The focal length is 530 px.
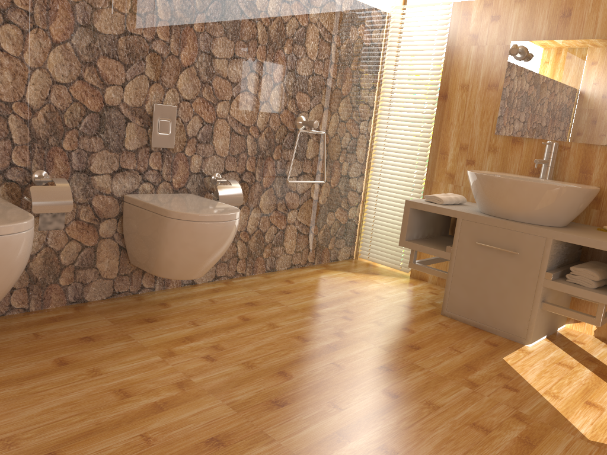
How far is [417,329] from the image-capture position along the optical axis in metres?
2.58

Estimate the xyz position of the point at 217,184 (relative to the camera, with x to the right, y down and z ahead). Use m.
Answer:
(-0.45, -0.23, 2.77)

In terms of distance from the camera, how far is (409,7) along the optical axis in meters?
3.58

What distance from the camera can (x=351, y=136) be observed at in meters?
3.49

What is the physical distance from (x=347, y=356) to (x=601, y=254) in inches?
59.9

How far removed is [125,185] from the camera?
2.42 m

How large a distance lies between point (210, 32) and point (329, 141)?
1081 millimetres

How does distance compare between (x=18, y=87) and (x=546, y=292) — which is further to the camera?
(x=546, y=292)

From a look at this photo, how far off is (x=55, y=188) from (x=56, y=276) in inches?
16.9

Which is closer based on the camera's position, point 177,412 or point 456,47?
point 177,412

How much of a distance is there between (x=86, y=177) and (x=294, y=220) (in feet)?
4.39

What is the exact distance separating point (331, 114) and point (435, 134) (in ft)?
2.22

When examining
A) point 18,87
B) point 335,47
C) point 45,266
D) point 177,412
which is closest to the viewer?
point 177,412

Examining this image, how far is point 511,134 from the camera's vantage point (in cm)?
300

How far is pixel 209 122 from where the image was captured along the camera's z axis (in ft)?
8.75

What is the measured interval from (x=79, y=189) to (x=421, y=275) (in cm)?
218

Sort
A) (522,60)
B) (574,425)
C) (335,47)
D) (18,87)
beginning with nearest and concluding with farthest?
1. (574,425)
2. (18,87)
3. (522,60)
4. (335,47)

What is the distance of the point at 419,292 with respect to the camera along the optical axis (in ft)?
10.5

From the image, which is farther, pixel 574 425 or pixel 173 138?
pixel 173 138

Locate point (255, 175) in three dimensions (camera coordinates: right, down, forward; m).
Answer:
(-0.27, -0.30, 2.96)

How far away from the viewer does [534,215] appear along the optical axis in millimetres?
2512

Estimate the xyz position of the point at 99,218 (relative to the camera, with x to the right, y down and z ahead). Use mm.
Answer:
(-914, -41, 2360)

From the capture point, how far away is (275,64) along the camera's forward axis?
9.49 ft
